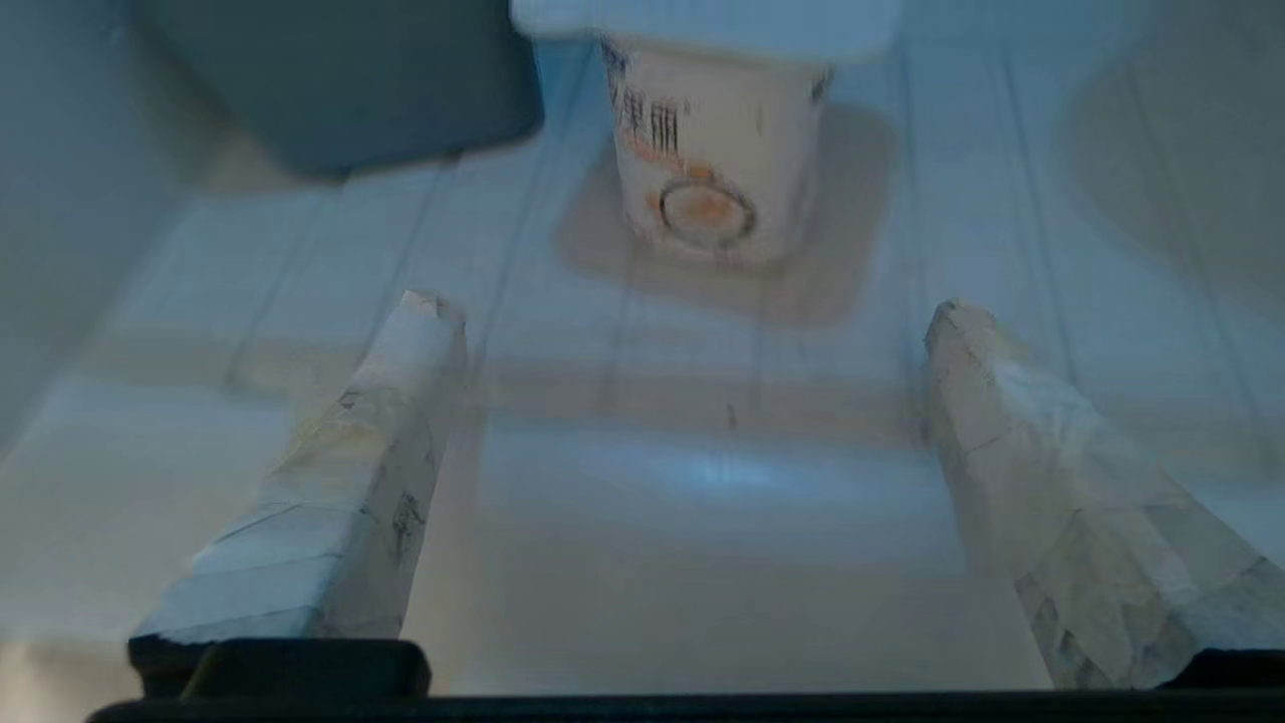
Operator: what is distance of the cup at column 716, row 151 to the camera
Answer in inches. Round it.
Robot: approximately 5 inches
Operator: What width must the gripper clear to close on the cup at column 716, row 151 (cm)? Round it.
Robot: approximately 4 centimeters
